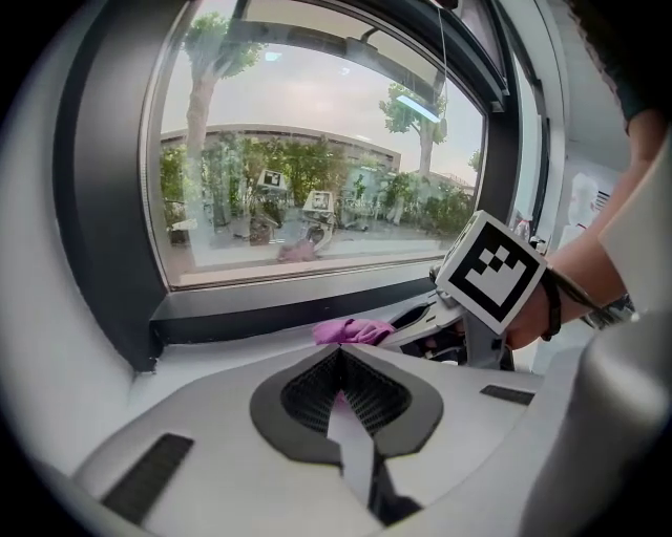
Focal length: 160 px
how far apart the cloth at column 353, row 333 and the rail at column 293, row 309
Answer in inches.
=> 3.8 inches.
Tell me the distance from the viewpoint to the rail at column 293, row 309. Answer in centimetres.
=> 22.3 centimetres.
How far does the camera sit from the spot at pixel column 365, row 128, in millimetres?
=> 243 millimetres.
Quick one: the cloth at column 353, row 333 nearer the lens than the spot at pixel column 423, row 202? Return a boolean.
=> True
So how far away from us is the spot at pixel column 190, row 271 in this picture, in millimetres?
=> 228 millimetres.
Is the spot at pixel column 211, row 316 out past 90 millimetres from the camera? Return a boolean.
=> True
